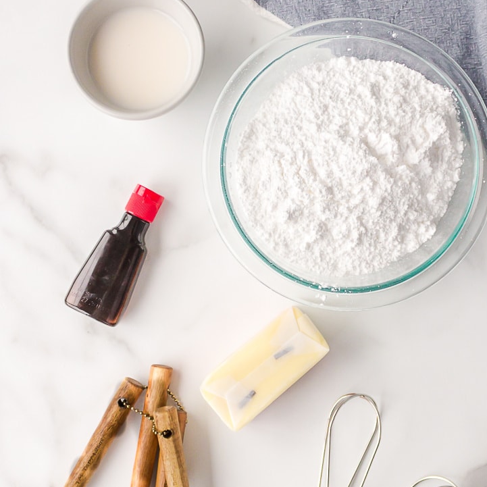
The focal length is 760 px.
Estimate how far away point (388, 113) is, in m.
0.45
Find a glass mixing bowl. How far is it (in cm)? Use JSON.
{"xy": [259, 90], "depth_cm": 48.6}
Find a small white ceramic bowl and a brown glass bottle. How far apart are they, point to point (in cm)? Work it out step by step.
Small white ceramic bowl: at (123, 4), depth ≈ 48.4 cm
Brown glass bottle: at (116, 261), depth ≈ 49.9 cm
Offset across the image ≈ 16.4 cm
Depth offset = 49.9 - 48.4 = 1.5 cm
Straight-line distance = √(offset across the image² + depth offset²) = √(16.4² + 1.5²) = 16.5 cm
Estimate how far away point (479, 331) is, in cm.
52.3
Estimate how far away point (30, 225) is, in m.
0.52
